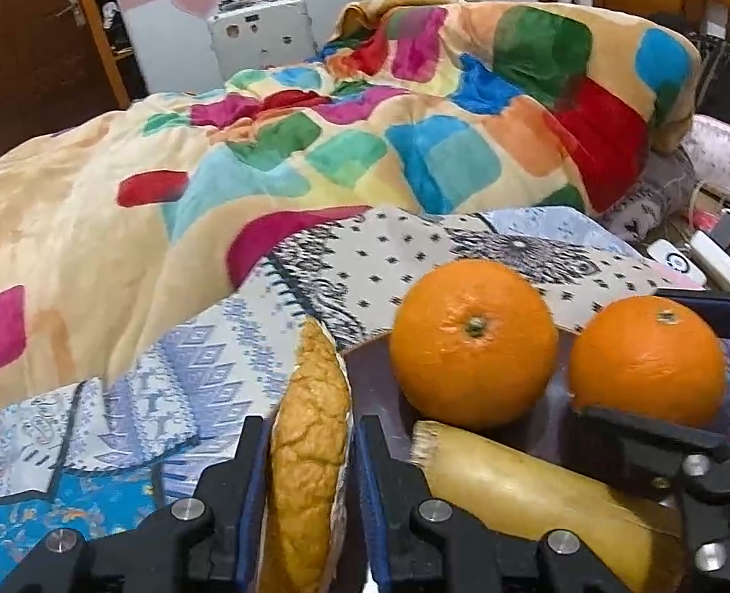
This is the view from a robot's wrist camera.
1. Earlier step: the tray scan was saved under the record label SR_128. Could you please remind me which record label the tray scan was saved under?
It was SR_128.
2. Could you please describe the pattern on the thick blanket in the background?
It has rounded blocks of many colours, including red, blue, green and pink, on a cream background.
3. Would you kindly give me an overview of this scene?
Dark gripper jaws are around a golden-brown, wrinkled item in the foreground. Two oranges and a yellow cylindrical object are close by, with a dark plate beneath. Behind them are patterned fabrics and a large multicoloured blanket.
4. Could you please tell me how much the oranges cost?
The photo can't show their price.
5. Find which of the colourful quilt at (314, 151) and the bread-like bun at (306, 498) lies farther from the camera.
That's the colourful quilt.
